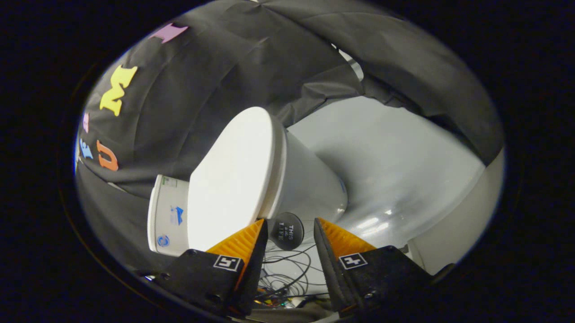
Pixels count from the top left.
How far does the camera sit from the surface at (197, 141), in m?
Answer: Around 0.83 m.
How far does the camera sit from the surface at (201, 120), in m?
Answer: Around 0.73 m.
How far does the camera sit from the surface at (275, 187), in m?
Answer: Around 0.17 m.
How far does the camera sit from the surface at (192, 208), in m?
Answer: Around 0.34 m.
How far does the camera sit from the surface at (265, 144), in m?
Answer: Around 0.18 m.
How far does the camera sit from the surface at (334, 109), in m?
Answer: Around 0.72 m.
